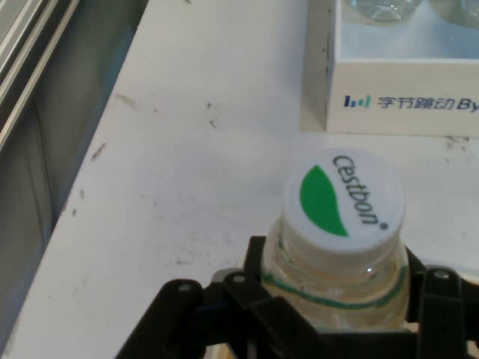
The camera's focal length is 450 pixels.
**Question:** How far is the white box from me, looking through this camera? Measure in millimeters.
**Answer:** 295

